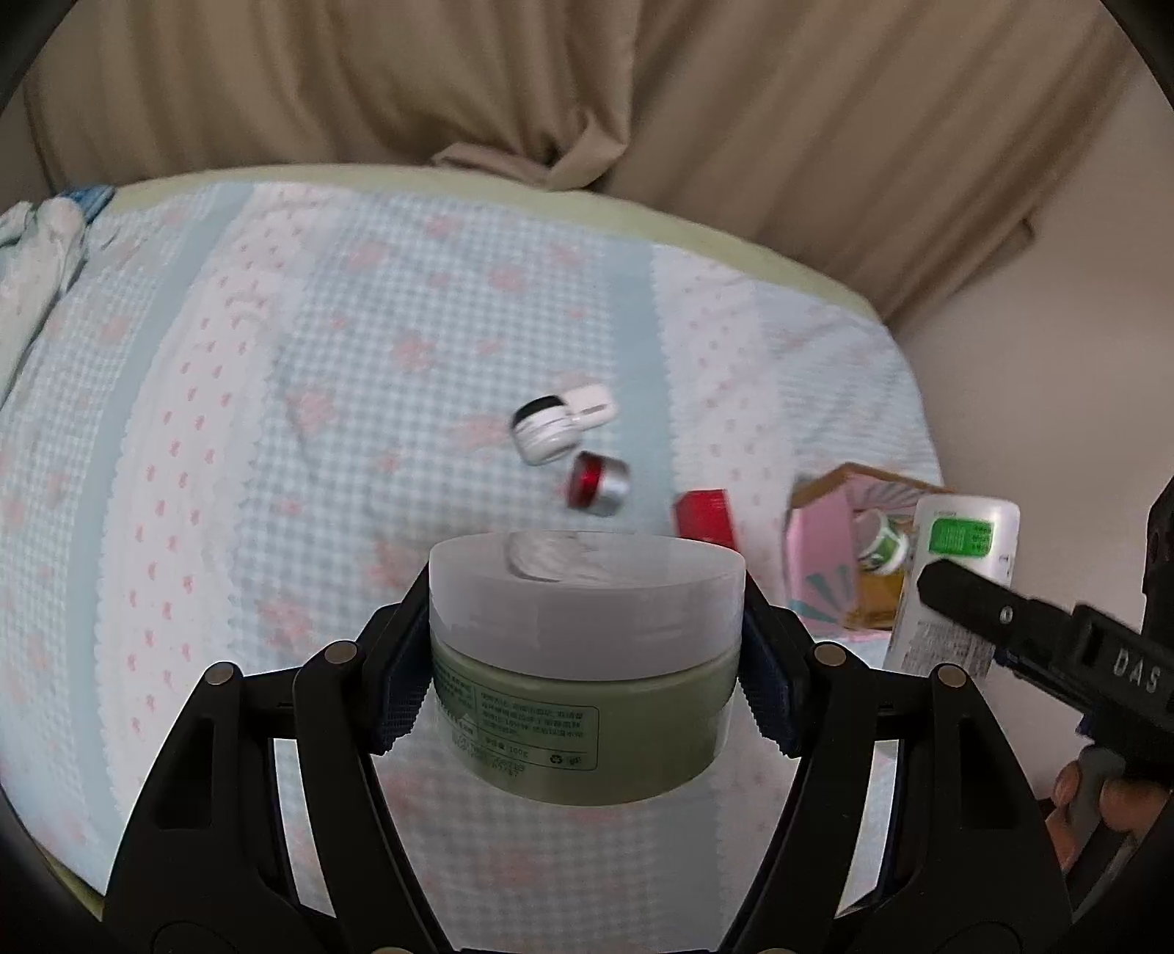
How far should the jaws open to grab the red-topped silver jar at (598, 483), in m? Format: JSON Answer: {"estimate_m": 0.051}
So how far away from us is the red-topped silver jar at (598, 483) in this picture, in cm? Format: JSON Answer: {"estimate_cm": 38.3}
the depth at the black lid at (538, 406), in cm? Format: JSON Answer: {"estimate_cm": 38.3}
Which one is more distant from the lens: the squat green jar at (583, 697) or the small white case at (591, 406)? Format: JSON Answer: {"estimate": "small white case"}
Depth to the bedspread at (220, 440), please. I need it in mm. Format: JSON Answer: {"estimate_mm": 311}
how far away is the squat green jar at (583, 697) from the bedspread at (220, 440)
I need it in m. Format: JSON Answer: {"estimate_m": 0.415}
